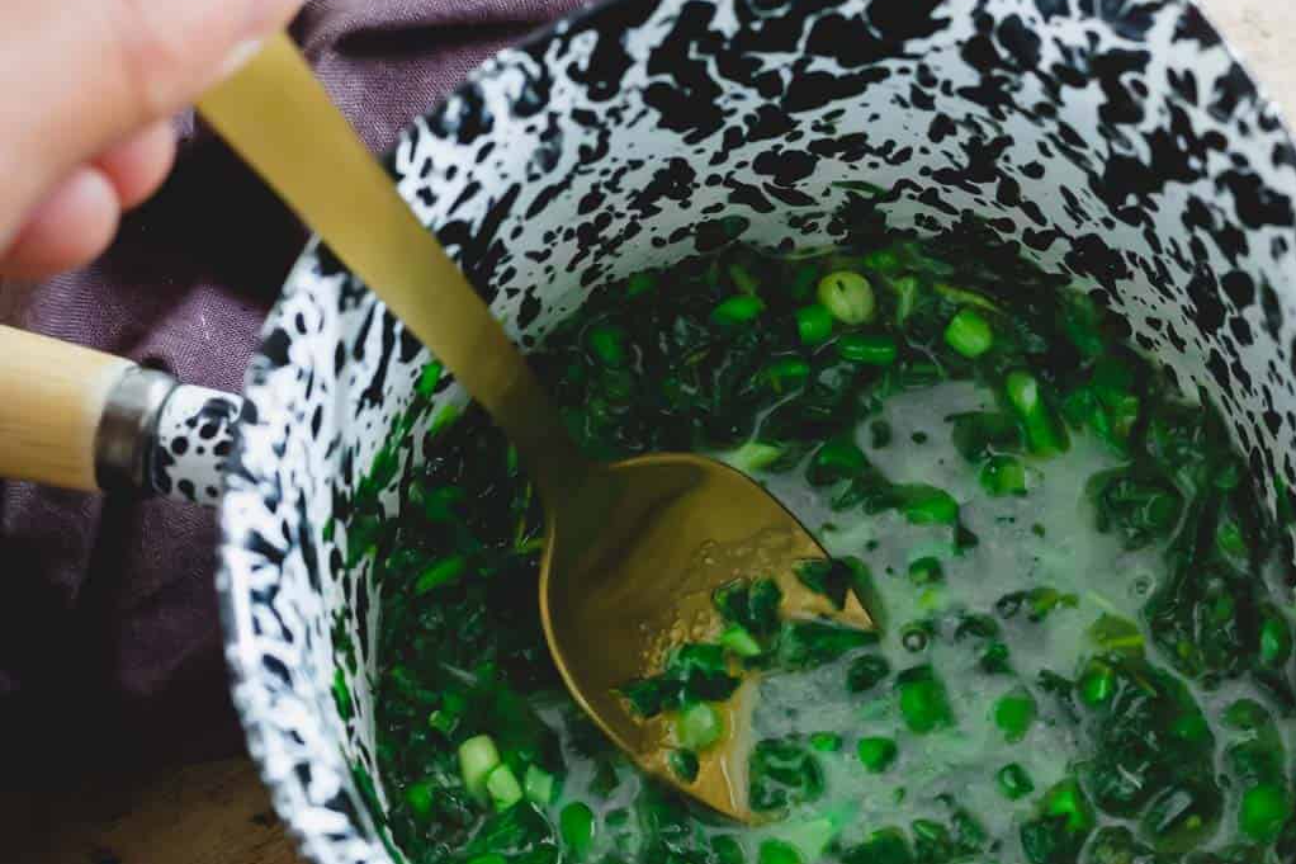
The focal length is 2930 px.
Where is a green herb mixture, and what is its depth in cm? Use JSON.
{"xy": [893, 751], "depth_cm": 41.9}
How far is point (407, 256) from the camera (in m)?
0.358
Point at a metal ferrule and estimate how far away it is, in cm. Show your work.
Location: (131, 430)
Edges: (113, 491), (149, 371)
Apparent size = √((149 − 113)² + (491 − 371)²) = 125 px
Real size ≈ 1.6 cm
Distance from the camera = focal length × real size / apparent size = 2930 × 1.6 / 125 = 37.5 cm
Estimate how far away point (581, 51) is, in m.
0.379
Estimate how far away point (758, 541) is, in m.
0.427
